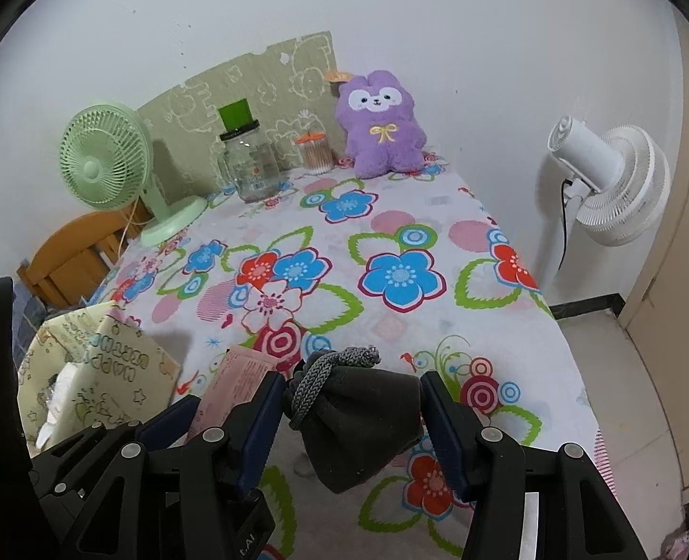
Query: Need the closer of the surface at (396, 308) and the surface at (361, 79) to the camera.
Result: The surface at (396, 308)
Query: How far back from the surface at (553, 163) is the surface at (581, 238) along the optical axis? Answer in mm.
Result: About 153 mm
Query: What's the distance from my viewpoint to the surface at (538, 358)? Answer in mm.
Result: About 175 mm
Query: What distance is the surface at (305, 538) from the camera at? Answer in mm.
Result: About 120 mm
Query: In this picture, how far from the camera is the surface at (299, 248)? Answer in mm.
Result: About 346 mm
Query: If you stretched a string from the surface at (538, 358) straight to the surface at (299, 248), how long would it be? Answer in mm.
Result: About 277 mm
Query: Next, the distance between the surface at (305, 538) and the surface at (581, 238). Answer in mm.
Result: About 1015 mm
